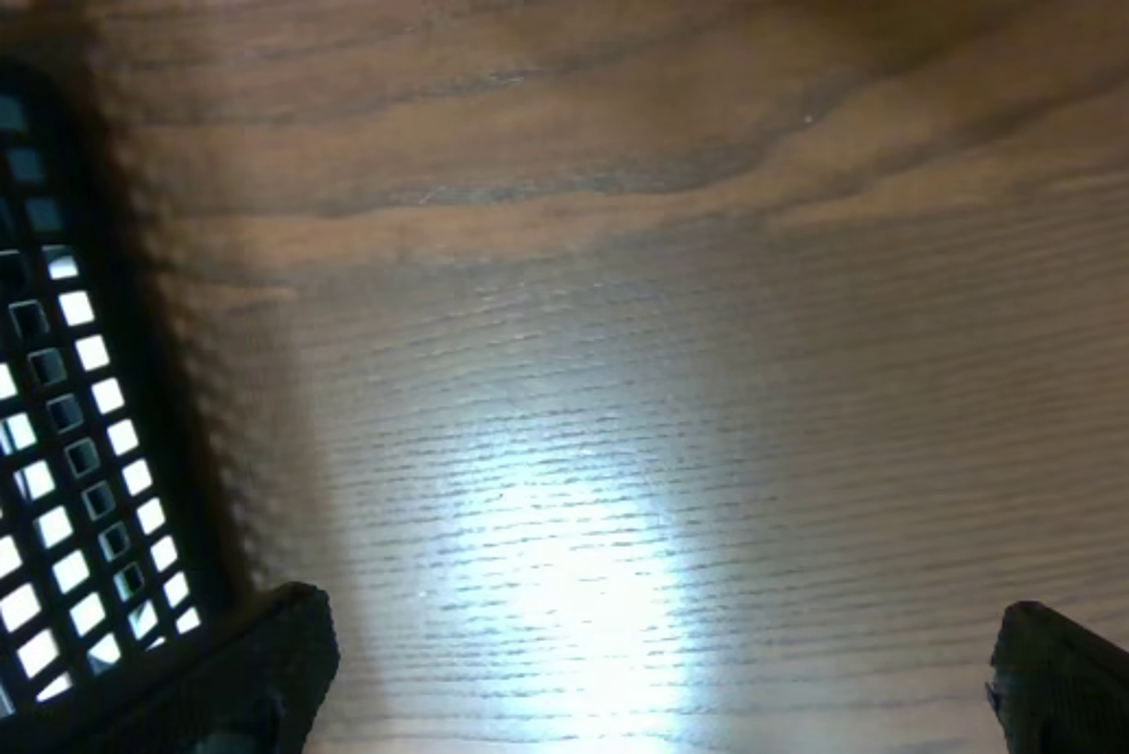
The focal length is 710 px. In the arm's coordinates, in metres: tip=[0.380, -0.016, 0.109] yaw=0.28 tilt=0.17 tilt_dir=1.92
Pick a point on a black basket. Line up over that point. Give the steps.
Black basket: pixel (92, 571)
Where the gripper would land: (665, 404)
Gap right in the image ≈ -0.146 m
Gap up in the image ≈ -0.032 m
Image right, in the arm's axes = (cos(yaw), sin(yaw)) = (cos(0.28), sin(0.28)) = (0.961, 0.276)
Image up, in the arm's axes = (-sin(yaw), cos(yaw)) = (-0.276, 0.961)
Move = gap right × image right + gap up × image up = -0.146 × (0.961, 0.276) + (-0.032) × (-0.276, 0.961) = (-0.131, -0.071) m
Goal = tip + move = (0.380, -0.016) + (-0.131, -0.071) = (0.249, -0.087) m
Distance to move = √((-0.131)² + (-0.071)²) = 0.149 m
Lined up to begin with (within 0.02 m)? 0.149 ≥ 0.02, so no
